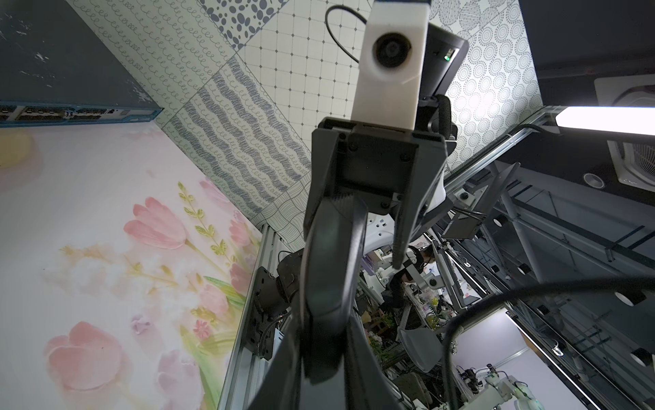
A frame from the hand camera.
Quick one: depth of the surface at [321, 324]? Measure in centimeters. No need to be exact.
8 centimeters, roughly.

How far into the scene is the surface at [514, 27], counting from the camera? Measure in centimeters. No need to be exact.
65 centimeters, roughly.

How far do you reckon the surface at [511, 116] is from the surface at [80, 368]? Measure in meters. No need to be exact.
Somewhere around 1.09 meters.

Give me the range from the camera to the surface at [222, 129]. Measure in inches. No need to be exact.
Roughly 27 inches from the viewpoint.

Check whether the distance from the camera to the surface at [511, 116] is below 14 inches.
no

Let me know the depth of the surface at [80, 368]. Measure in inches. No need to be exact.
About 9 inches.

